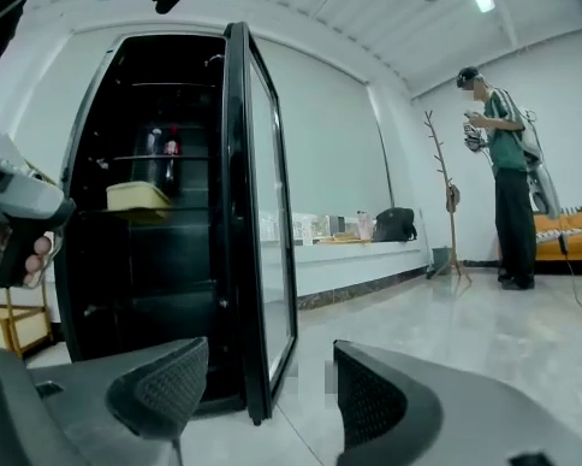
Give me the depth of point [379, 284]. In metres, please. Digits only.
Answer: 1.39
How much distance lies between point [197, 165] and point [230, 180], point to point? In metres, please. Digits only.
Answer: 0.41
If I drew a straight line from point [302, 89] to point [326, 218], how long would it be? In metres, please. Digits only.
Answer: 1.26
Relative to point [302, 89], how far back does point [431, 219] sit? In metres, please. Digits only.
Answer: 0.53
